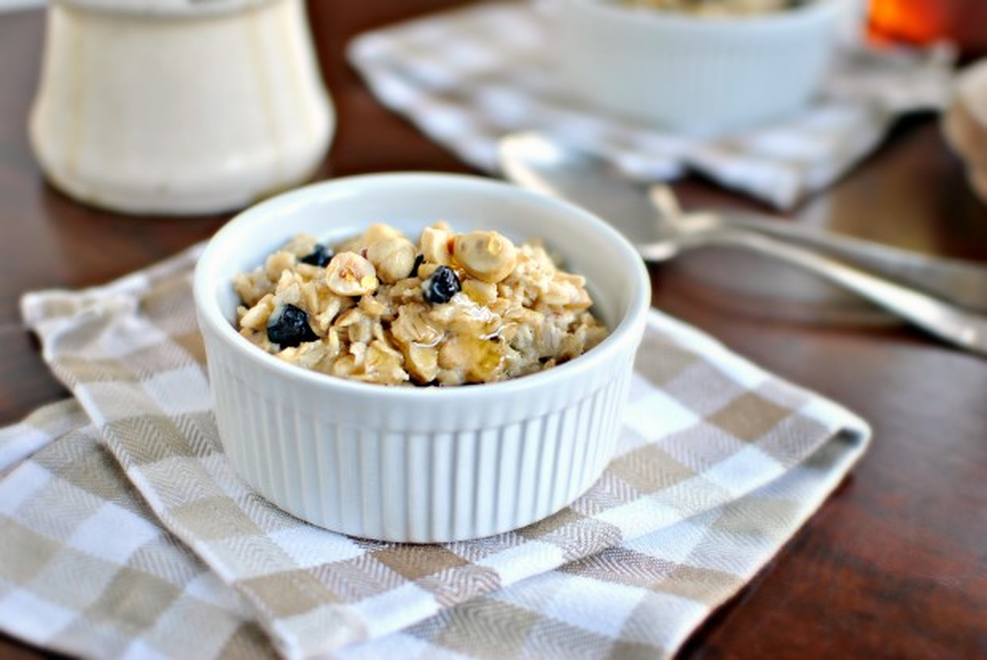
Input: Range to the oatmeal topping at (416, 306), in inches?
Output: 14.8 in
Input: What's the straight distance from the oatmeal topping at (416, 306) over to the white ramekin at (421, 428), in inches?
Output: 1.4 in
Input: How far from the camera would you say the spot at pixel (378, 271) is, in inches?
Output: 15.0 in
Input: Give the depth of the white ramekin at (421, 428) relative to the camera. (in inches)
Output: 13.8 in
